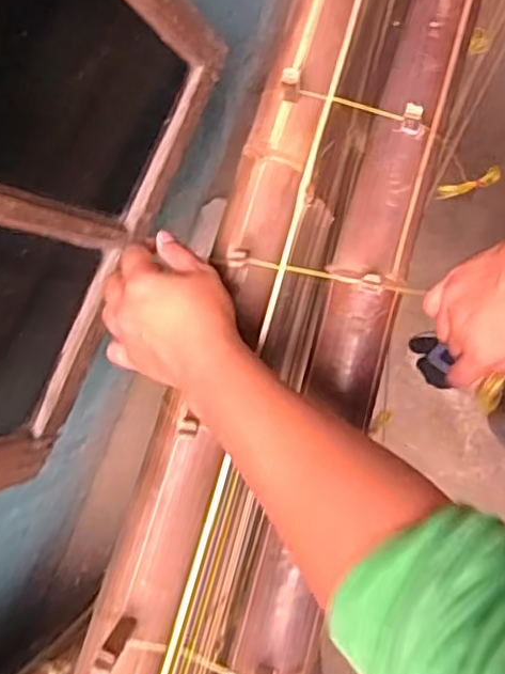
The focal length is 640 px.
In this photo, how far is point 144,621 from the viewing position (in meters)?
0.625

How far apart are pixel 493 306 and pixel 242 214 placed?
0.792 feet

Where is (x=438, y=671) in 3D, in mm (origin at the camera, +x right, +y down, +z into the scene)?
(90, 145, 335)

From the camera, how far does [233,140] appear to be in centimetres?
143.7

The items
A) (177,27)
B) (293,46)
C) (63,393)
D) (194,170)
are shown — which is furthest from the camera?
(194,170)

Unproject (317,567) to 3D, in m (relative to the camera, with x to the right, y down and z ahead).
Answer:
(0.042, 0.122, 0.414)

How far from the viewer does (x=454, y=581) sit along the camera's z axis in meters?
0.356

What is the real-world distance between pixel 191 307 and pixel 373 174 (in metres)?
0.216

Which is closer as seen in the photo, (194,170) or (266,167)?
(266,167)

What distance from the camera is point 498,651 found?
1.067ft

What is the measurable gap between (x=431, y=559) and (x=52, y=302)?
2.242 feet

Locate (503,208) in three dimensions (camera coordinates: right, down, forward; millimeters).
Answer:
(583, -296, 1390)

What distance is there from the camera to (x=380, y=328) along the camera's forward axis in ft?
1.891

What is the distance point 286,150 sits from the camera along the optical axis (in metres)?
0.585

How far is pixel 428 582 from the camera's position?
357mm

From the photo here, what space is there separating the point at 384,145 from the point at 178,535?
14.86 inches

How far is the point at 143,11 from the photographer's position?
0.645 metres

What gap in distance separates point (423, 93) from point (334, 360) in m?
0.259

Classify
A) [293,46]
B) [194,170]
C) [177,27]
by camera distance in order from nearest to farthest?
[293,46], [177,27], [194,170]

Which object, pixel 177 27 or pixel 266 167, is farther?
pixel 177 27

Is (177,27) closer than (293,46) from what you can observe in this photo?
No

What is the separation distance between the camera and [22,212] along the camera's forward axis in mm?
642

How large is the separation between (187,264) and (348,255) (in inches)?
5.73
